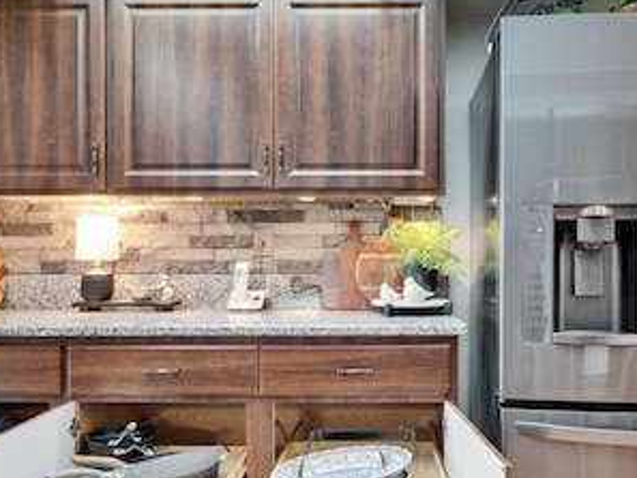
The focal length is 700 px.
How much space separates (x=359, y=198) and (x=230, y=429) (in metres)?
0.97

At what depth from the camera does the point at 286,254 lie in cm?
279

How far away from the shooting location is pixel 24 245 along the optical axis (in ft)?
9.43

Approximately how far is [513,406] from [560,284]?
37 cm

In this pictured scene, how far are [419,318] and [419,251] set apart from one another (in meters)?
0.24

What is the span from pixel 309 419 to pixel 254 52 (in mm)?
1337

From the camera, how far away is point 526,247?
192cm

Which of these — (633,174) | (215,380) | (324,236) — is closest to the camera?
(633,174)

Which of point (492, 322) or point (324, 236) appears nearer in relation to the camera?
point (492, 322)

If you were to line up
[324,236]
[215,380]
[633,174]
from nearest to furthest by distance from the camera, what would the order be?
[633,174] → [215,380] → [324,236]

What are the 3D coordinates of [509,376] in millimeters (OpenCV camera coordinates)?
(548, 392, 1933)

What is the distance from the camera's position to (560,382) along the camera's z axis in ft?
6.22

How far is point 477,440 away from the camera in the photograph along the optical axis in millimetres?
1646

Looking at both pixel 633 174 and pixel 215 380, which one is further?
pixel 215 380

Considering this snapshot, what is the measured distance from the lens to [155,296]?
2766 millimetres

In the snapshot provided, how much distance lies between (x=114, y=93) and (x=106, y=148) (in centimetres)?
20

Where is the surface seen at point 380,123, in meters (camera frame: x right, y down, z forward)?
(0.23, -0.41, 2.47)

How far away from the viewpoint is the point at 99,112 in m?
2.57

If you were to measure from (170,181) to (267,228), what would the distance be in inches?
17.5

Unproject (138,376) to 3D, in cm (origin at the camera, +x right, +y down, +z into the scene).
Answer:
(-55, 43, 223)

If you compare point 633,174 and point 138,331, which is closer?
point 633,174

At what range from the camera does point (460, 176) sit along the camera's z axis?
2733 mm

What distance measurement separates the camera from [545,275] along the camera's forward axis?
1.90 metres
